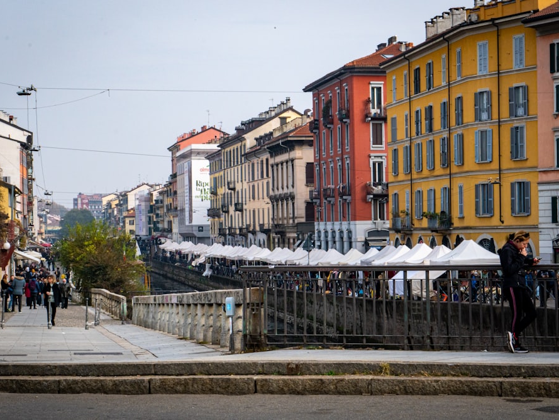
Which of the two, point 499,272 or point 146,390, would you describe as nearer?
point 146,390

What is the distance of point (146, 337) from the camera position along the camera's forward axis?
22.4m

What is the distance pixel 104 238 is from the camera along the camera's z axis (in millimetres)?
59465

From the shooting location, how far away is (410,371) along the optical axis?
31.0 feet

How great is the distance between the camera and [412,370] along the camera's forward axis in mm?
9458

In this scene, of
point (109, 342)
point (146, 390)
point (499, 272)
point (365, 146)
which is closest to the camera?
point (146, 390)

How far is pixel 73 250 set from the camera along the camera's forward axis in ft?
193

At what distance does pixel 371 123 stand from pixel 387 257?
126ft

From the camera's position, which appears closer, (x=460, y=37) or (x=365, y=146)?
(x=460, y=37)

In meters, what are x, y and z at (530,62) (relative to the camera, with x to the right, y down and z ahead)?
(14.37, -8.46, 54.13)

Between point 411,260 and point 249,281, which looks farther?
point 411,260

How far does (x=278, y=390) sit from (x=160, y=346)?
850 centimetres

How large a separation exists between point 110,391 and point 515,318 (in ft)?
15.5

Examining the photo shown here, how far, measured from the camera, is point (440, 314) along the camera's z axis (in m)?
11.9

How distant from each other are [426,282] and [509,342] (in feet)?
5.28

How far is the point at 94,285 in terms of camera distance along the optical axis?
5690cm

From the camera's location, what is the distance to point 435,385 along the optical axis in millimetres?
9123

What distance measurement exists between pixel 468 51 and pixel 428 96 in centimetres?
692

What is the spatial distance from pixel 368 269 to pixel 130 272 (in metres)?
46.9

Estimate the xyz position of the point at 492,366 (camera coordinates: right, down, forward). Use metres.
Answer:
(2.09, 1.53, 9.25)

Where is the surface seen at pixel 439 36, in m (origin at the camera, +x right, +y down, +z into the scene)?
(10.07, -10.91, 59.56)

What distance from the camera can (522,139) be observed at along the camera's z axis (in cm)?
5472

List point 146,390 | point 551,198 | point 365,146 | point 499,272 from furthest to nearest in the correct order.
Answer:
point 365,146
point 551,198
point 499,272
point 146,390
